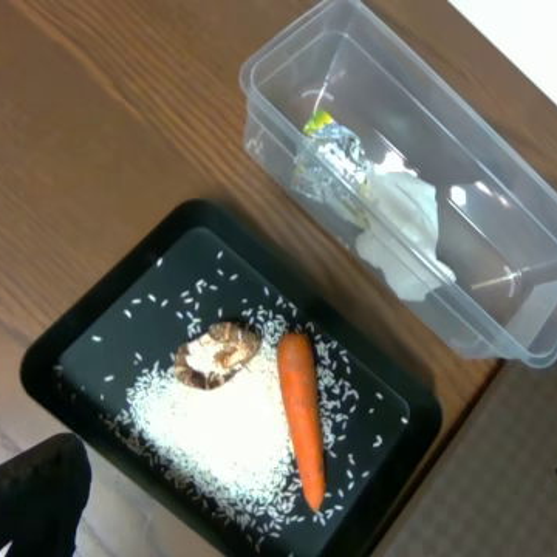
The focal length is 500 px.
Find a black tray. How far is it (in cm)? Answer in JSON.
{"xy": [67, 364], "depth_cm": 36.9}
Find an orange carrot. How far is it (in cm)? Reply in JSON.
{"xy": [297, 372], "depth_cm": 38.8}
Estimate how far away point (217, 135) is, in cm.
44.7
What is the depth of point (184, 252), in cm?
41.1
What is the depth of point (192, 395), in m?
0.387
